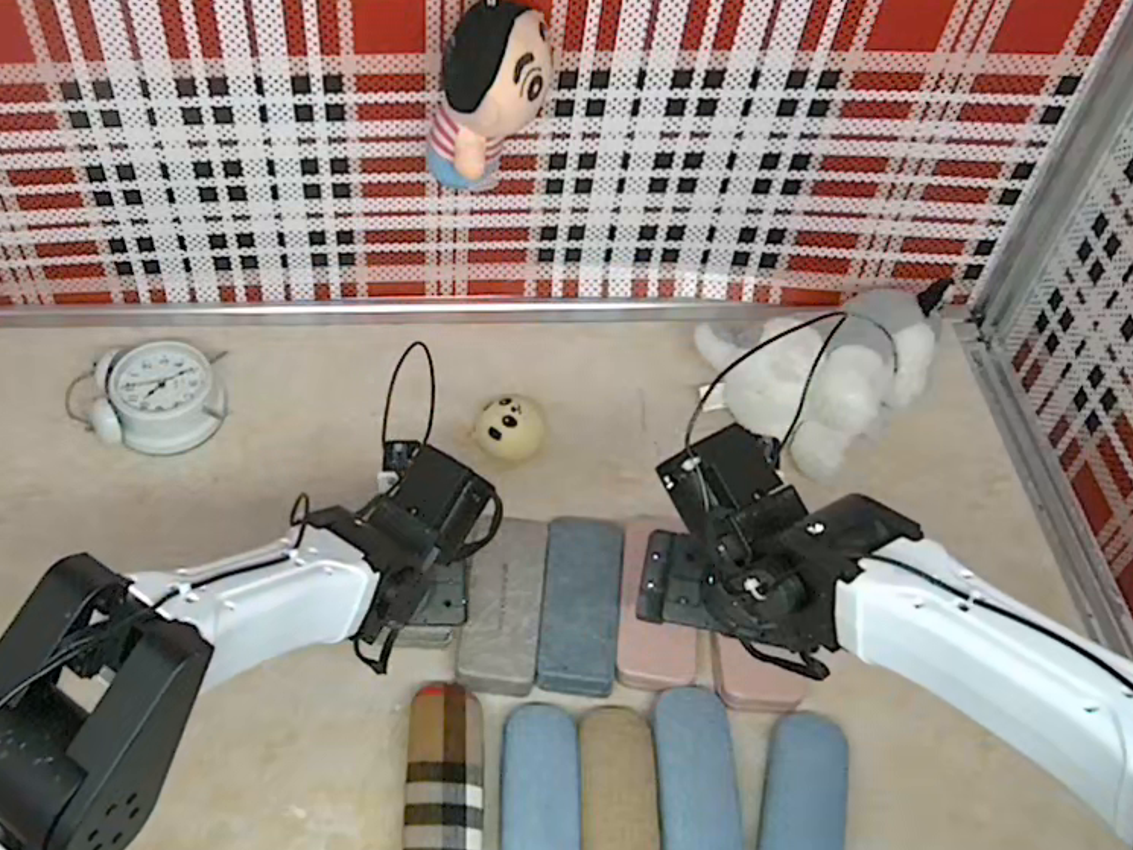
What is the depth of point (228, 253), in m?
1.241
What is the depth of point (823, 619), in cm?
61.2
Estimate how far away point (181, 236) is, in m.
1.220
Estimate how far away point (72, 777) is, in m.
0.505
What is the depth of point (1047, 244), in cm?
115.5
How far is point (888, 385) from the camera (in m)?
1.100
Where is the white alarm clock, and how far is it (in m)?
(154, 397), 1.109 m
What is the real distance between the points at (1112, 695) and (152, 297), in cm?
103.4
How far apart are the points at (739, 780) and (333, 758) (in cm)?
32.7
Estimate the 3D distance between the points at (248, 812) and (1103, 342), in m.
0.918
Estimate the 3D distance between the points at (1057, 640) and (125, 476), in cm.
83.5
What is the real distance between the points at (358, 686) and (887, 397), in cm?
59.4
